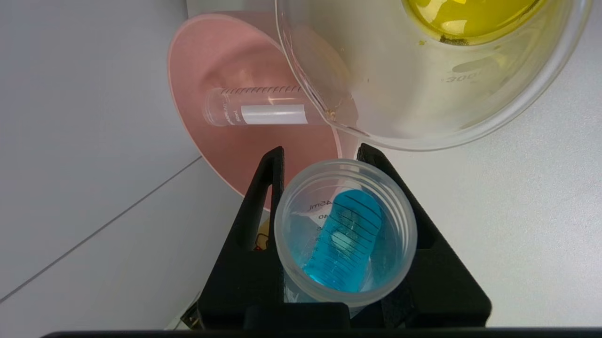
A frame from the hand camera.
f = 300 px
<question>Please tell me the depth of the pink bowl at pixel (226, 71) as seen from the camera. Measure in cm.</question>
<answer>24.7</answer>
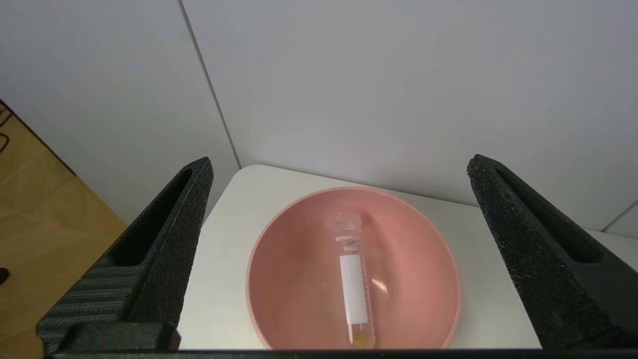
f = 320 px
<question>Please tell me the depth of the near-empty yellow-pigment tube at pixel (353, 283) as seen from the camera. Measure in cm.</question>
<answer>24.8</answer>
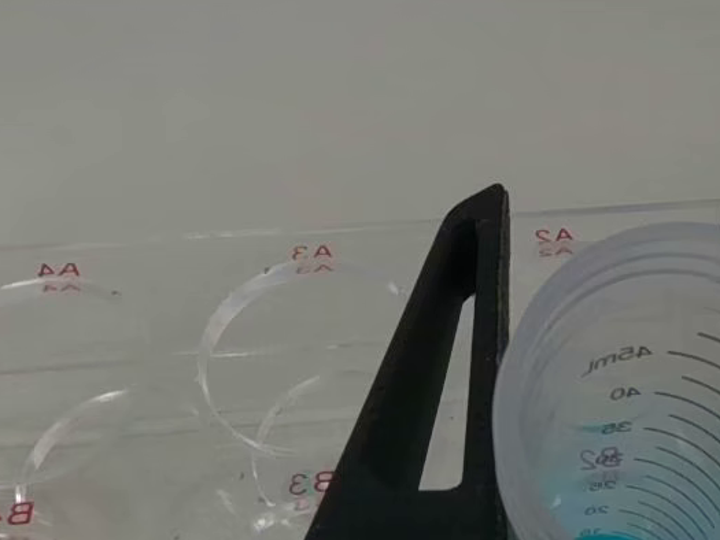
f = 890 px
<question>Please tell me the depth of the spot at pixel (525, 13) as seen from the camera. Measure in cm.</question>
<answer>29.0</answer>
